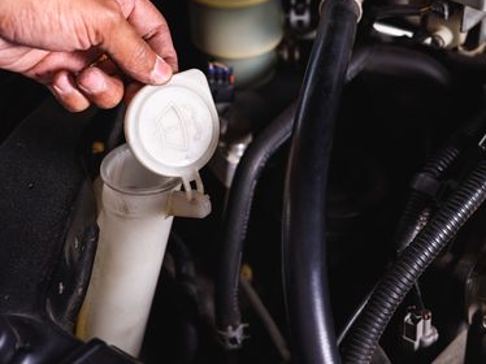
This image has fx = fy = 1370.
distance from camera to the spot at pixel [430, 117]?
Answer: 98.6 cm
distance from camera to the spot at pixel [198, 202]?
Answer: 81.6 cm
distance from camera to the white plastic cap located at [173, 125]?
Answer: 80.4 cm
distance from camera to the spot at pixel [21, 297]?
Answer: 75.1 cm
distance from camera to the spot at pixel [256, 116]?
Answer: 96.7 cm
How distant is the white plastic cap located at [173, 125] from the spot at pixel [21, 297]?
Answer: 13.3 cm
